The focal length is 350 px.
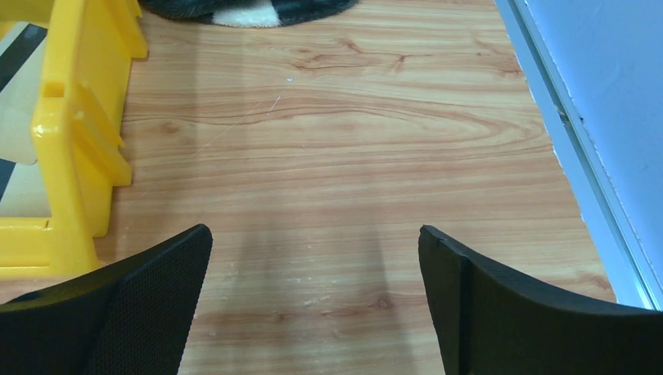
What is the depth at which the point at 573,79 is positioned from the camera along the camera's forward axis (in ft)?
1.085

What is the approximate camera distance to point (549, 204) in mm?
235

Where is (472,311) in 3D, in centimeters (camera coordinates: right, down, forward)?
(3.8, 3.3, 9.4)

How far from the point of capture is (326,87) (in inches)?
9.58

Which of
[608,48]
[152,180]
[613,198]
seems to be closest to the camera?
[152,180]

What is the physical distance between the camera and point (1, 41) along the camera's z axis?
7.89 inches

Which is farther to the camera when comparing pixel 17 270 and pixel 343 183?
pixel 343 183

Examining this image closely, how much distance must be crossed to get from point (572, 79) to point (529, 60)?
1.99 inches

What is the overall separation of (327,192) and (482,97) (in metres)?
0.146

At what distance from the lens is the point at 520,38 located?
329 mm

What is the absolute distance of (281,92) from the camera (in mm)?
235

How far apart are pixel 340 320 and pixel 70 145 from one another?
0.142 metres

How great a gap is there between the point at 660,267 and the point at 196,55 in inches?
14.72

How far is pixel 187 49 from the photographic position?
23.6 cm

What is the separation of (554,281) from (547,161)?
0.086 meters

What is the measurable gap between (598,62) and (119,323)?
392 millimetres

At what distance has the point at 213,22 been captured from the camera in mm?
249

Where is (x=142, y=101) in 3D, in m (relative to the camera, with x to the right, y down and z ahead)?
(-0.117, -0.053, 0.215)

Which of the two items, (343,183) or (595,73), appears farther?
(595,73)

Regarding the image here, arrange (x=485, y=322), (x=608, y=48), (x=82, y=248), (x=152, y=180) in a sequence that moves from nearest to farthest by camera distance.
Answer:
(x=485, y=322) → (x=82, y=248) → (x=152, y=180) → (x=608, y=48)

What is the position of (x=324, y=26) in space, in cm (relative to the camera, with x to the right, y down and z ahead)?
(-0.5, -12.2, 26.7)

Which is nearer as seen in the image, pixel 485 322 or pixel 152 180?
pixel 485 322

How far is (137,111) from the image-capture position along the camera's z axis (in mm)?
211
